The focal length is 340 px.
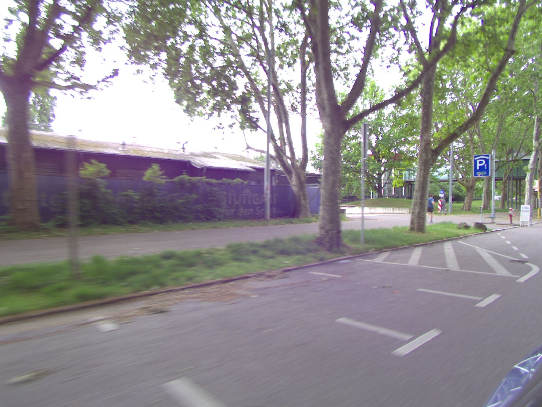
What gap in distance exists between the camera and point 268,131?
18.4 meters

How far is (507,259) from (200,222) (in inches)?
458

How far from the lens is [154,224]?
13568mm

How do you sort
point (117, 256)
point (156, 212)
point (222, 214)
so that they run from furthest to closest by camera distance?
point (222, 214), point (156, 212), point (117, 256)

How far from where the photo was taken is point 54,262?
263 inches

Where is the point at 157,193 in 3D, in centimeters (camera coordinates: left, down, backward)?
(510, -45, -1483)

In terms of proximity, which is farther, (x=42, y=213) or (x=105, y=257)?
(x=42, y=213)

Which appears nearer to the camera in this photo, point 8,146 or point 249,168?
point 8,146

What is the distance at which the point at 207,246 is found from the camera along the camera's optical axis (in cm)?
992

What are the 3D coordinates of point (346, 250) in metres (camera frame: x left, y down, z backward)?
(-2.37, 1.43, -10.71)

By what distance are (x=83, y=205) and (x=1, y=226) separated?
9.50 ft

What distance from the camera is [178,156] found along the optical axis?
71.3 feet

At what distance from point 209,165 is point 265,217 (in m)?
5.36

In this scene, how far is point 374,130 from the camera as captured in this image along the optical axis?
3685cm

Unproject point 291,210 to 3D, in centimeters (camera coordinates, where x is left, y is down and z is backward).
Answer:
(-131, 41, -2159)

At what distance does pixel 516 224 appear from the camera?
72.2 feet

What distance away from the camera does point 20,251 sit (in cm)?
819

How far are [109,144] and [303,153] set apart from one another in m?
12.1

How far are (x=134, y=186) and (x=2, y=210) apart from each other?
477 centimetres

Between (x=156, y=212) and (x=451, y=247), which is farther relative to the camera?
(x=156, y=212)

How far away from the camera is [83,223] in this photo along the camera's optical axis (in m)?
12.8

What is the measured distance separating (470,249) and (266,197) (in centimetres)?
993

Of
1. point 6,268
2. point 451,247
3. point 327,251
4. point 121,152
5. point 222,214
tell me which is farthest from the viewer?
point 121,152
